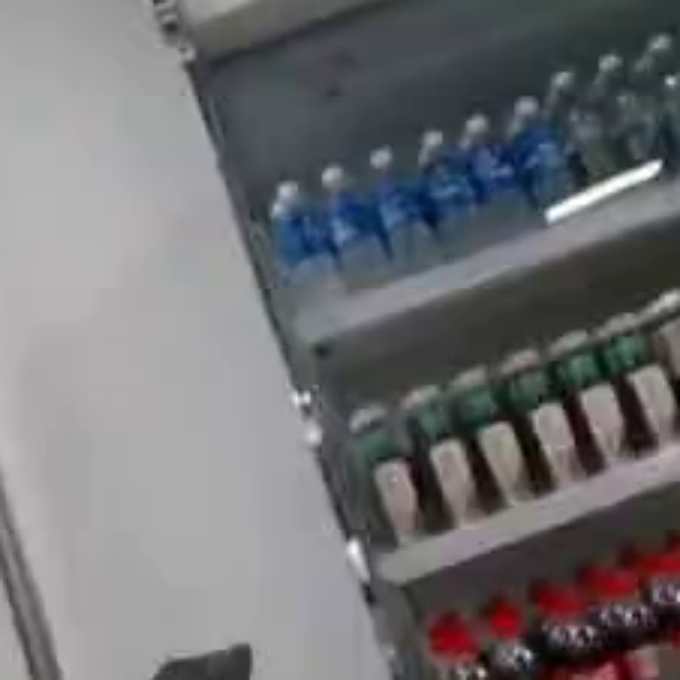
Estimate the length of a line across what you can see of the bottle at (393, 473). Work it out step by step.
Physical span: about 18.3 cm
Edge pixels: (362, 407), (421, 533)
Span in pixels = sqrt((421 - 362)^2 + (533 - 407)^2) = 139 px
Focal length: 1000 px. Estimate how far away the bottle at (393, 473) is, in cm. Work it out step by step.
Distance = focal length * physical span / span in pixels = 1000 * 18.3 / 139 = 131.7 cm
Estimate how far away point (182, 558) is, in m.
1.832
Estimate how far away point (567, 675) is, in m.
1.243
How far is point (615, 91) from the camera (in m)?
1.395
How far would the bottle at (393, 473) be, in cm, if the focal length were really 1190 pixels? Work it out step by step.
Distance = focal length * physical span / span in pixels = 1190 * 18.3 / 139 = 156.7 cm
